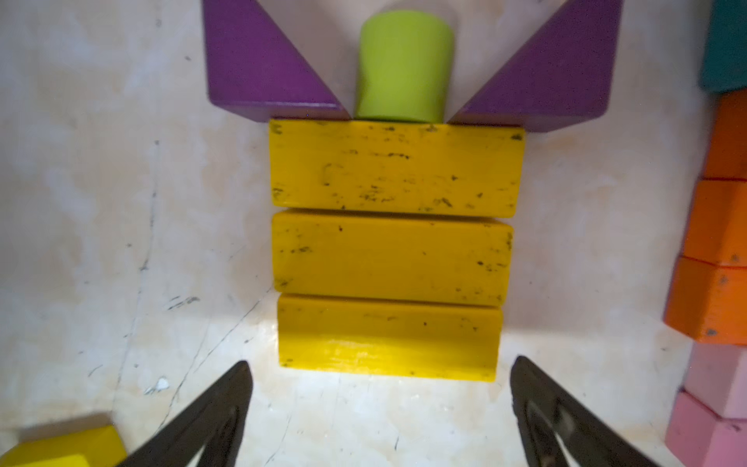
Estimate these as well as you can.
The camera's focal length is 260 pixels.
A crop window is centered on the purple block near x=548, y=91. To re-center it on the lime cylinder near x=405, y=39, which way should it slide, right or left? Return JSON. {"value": "left"}
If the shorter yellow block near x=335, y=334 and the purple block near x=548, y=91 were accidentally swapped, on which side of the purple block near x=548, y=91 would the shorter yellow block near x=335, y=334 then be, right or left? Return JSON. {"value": "right"}
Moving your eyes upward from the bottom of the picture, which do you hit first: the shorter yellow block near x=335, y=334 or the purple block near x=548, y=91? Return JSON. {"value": "the shorter yellow block"}
